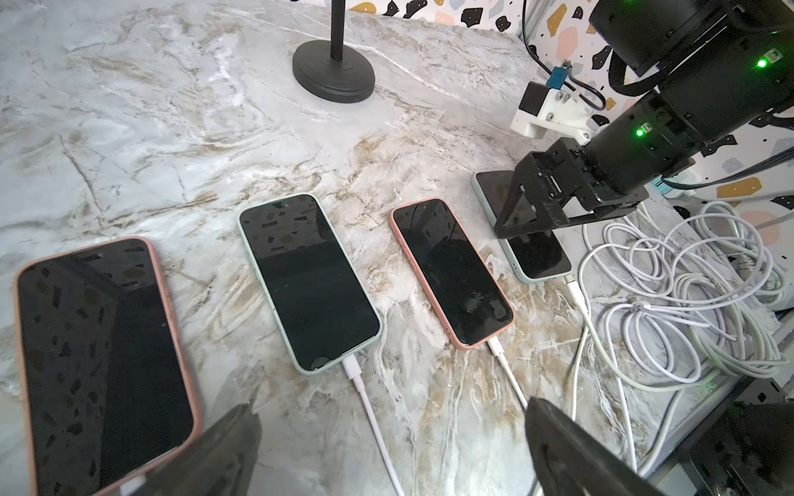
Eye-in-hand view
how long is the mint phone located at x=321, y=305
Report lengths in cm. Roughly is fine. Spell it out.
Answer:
fourteen centimetres
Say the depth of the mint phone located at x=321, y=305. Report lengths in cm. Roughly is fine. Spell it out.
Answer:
twenty-two centimetres
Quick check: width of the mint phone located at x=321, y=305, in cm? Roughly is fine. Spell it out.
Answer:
seven centimetres
